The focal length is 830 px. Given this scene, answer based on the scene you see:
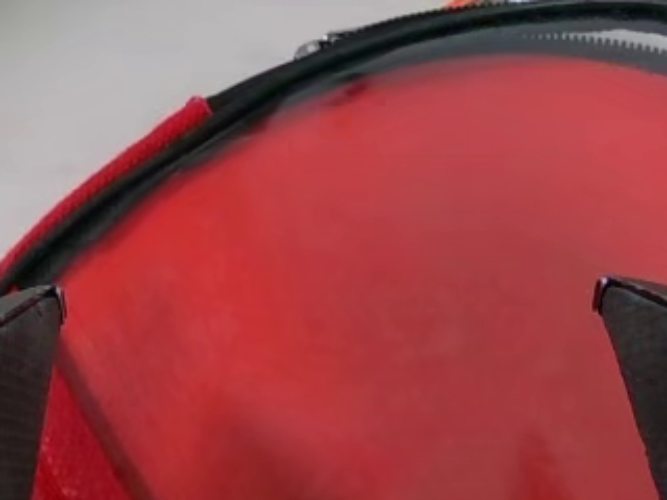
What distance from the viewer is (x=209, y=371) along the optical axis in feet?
0.454

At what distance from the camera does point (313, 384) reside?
133mm

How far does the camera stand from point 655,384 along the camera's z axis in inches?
3.78

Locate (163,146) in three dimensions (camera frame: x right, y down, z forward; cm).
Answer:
(-3.4, -2.1, 16.2)

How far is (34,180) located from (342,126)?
0.068m

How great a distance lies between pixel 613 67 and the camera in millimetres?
180

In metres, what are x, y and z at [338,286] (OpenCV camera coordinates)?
(0.001, 0.006, 0.145)

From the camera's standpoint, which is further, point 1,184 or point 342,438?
point 1,184

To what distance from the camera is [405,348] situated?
0.136 metres

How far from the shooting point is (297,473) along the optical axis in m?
0.126

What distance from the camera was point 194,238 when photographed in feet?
0.510

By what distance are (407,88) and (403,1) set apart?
3.8cm

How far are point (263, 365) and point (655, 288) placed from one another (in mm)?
62

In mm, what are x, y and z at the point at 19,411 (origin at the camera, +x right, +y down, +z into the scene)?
(-33, 17, 85)

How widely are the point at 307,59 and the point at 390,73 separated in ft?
0.059

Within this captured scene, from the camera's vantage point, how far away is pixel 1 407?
78 millimetres

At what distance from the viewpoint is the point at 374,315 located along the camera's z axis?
0.140 metres
